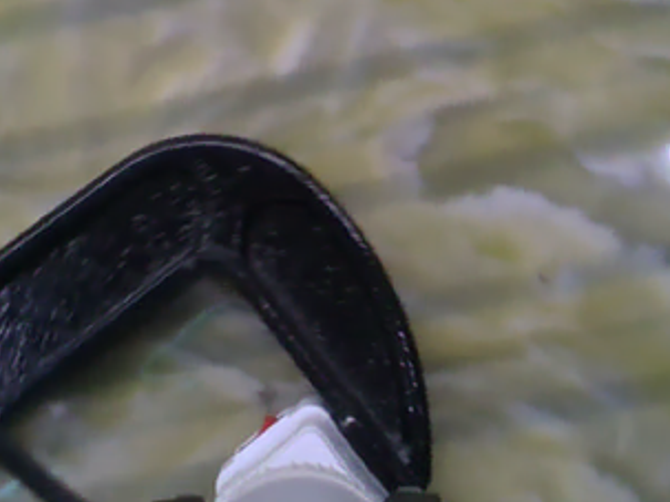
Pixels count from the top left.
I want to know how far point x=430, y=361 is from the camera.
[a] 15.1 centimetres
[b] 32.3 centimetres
[b]
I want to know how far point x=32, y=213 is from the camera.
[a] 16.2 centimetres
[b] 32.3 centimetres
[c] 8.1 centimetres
[b]
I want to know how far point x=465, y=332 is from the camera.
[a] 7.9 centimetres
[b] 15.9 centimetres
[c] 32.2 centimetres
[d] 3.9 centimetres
[c]
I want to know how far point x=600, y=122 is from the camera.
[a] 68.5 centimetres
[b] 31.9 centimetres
[b]
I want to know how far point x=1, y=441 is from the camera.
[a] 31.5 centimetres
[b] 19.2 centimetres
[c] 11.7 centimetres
[a]
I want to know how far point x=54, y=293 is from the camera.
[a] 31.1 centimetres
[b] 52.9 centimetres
[a]
